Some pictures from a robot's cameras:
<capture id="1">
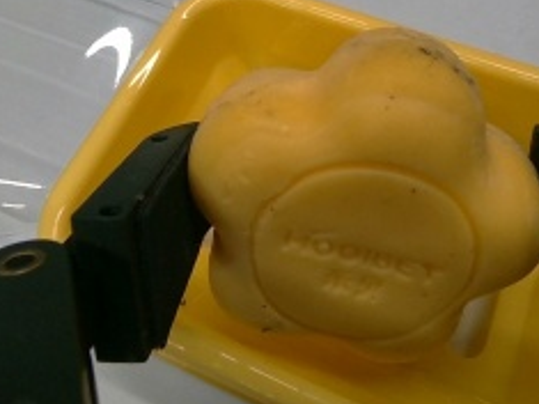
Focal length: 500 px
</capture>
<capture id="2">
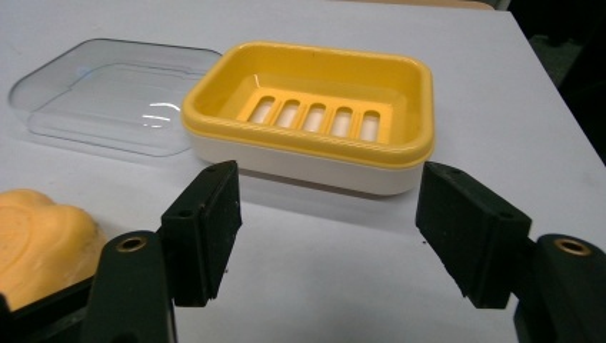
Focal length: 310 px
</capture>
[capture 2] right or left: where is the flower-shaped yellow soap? Left
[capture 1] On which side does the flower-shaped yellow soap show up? Right
